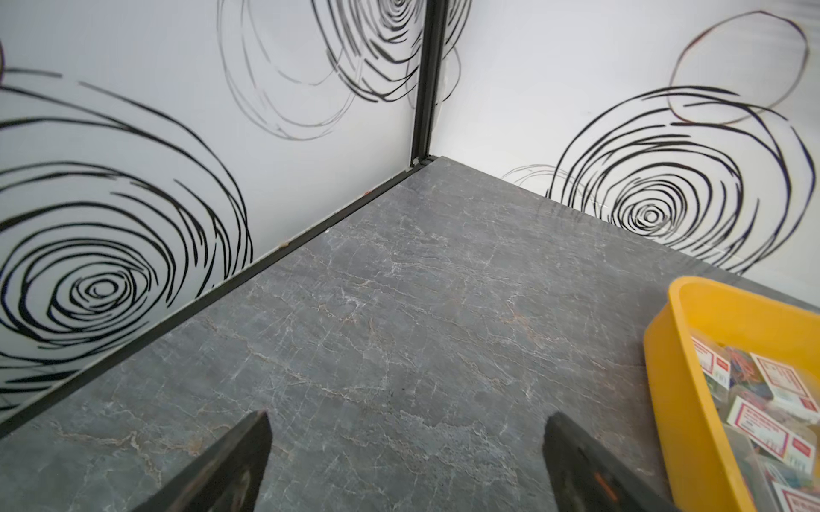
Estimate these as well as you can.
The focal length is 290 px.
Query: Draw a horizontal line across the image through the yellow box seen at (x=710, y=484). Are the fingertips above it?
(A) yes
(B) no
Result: (A) yes
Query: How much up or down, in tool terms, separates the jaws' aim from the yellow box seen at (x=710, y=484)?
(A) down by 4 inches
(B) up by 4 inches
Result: (A) down by 4 inches
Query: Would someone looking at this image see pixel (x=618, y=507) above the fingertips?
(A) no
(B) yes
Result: (A) no
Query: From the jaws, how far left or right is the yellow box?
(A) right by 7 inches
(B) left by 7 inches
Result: (A) right by 7 inches
